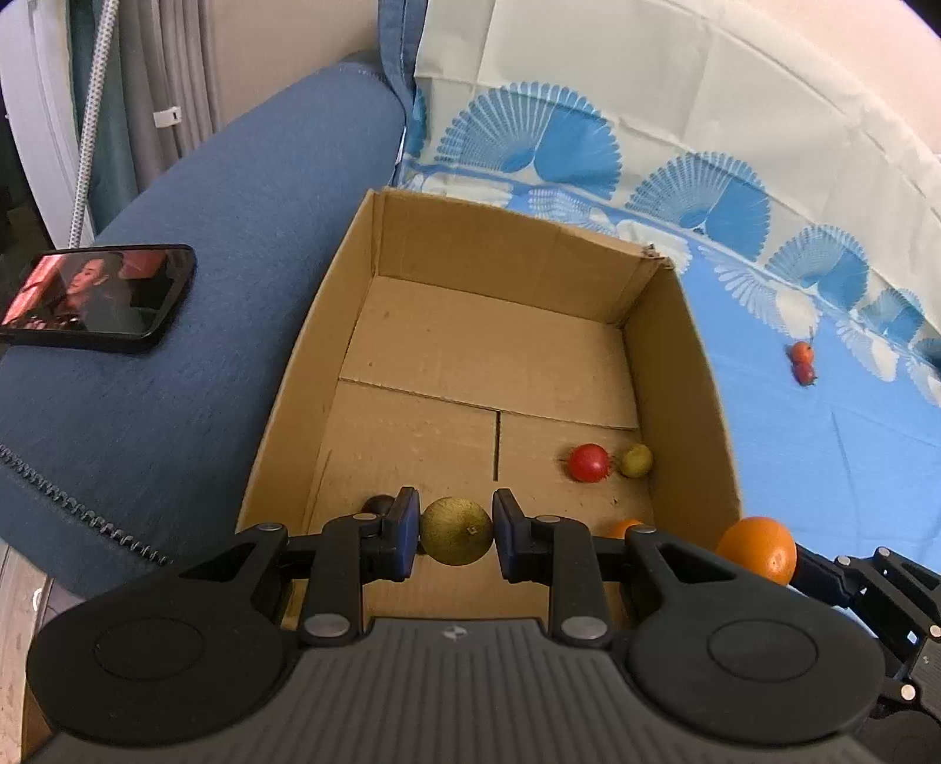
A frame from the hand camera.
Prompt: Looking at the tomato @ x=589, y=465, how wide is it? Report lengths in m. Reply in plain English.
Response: For the tomato @ x=589, y=465, the width is 0.033 metres.

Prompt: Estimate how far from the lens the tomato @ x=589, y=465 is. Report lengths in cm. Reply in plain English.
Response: Looking through the camera, the tomato @ x=589, y=465 is about 31.7 centimetres away.

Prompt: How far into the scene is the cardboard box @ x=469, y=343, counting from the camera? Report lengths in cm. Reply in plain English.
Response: The range from the camera to the cardboard box @ x=469, y=343 is 38.9 centimetres.

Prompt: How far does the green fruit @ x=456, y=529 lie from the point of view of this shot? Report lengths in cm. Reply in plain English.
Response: Relative to the camera, the green fruit @ x=456, y=529 sits at a depth of 12.3 centimetres.

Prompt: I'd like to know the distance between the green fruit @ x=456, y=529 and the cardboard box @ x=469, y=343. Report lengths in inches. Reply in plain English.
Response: Measured in 3D, the distance from the green fruit @ x=456, y=529 to the cardboard box @ x=469, y=343 is 11.0 inches.

